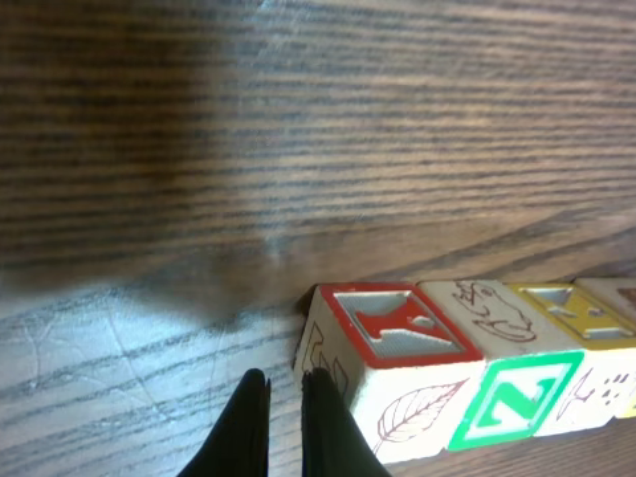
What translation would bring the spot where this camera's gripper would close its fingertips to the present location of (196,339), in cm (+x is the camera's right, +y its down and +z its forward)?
(-2.0, -0.9, 0.8)

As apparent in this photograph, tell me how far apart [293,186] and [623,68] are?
0.086 metres

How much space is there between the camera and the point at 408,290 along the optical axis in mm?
114

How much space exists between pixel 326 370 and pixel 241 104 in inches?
2.20

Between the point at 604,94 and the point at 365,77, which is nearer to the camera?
the point at 365,77

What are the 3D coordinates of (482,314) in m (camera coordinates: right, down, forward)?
(0.041, 0.019, 0.112)

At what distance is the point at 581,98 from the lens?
109 millimetres

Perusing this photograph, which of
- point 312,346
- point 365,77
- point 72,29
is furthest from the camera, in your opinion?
point 312,346

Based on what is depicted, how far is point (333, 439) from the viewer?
6.5cm

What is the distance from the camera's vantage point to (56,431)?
0.100 meters

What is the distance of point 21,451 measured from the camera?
10.0 centimetres

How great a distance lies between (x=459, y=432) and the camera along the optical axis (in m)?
0.103

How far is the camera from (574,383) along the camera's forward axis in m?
0.112

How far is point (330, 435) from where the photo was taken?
0.066 meters

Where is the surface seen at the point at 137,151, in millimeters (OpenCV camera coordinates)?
(-34, -16, 77)

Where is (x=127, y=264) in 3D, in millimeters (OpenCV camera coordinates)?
(-40, 5, 87)

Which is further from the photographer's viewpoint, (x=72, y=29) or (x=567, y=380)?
(x=567, y=380)

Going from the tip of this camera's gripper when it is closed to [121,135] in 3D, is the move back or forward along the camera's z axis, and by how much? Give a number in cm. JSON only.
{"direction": "back", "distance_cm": 2.0}

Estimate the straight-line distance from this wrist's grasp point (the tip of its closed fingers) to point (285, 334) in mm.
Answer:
19

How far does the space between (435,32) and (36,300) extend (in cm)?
9.7

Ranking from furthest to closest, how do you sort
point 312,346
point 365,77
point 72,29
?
point 312,346, point 365,77, point 72,29

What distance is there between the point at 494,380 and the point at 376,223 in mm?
44

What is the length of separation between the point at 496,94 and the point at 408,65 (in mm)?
24

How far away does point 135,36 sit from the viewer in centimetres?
6.8

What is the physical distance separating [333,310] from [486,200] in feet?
0.164

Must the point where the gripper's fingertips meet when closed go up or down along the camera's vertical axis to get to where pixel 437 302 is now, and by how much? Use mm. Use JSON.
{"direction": "up", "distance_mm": 18}

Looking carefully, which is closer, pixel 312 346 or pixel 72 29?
pixel 72 29
